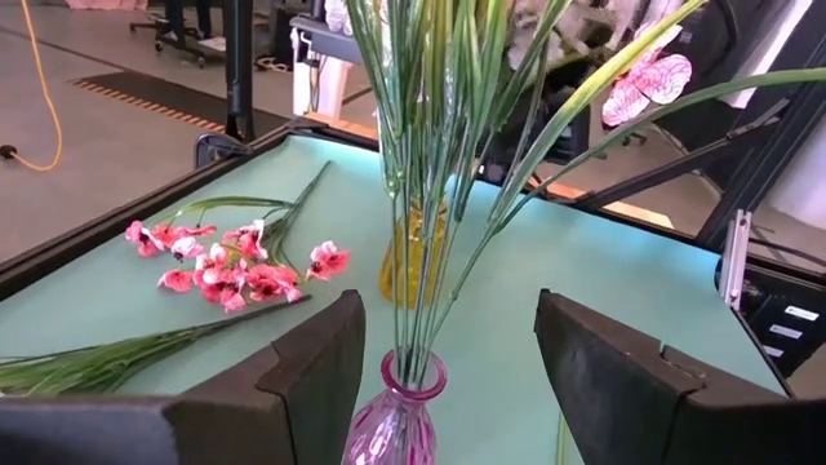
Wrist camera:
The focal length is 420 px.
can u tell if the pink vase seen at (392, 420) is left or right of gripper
left
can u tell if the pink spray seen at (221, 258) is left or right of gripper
left
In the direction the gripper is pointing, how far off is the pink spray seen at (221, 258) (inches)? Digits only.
9.5
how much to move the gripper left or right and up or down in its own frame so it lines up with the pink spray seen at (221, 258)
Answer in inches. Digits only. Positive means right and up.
-7.2, -3.5
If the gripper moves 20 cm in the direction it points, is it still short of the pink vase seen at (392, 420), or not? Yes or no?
No
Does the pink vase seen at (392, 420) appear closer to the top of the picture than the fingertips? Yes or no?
No
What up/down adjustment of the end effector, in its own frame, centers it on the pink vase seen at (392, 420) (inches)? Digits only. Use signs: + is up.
-5.0
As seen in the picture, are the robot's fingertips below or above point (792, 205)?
Below
